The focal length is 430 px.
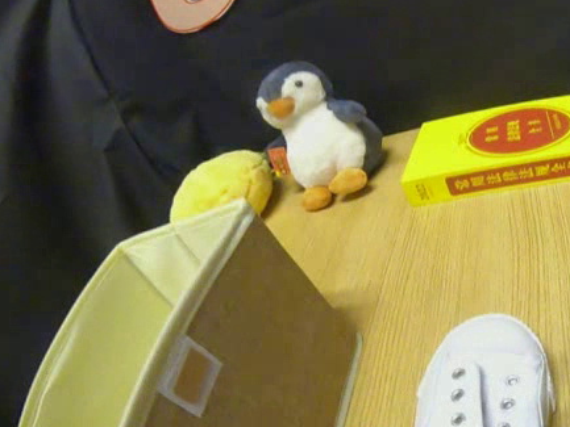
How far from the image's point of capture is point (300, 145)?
588 mm

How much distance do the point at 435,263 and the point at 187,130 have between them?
2.841 feet

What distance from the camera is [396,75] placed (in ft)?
2.403

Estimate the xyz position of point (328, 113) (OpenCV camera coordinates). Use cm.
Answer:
(4.9, -15.2, 57.5)

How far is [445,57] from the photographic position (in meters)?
0.665

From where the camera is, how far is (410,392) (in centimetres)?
28.1

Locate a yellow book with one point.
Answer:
[515, 147]

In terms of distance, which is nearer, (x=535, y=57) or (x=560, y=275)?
(x=560, y=275)

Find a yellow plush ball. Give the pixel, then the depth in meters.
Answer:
(221,183), 0.649 meters

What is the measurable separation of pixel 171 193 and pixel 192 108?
0.307 m

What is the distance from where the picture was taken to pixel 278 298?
29.5cm

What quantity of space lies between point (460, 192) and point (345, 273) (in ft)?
0.540

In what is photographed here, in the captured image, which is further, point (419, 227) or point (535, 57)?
point (535, 57)

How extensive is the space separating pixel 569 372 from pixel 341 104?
0.465 m

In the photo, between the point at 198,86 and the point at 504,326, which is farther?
the point at 198,86

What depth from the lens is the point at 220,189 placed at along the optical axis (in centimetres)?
64.4

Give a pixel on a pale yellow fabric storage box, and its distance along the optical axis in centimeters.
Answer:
[178,404], 20.2 centimeters

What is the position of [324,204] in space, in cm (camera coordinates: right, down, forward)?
(5.5, -1.4, 60.6)

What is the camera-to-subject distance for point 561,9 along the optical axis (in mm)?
513

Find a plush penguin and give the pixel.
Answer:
[316,134]

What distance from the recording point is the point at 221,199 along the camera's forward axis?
2.106 feet
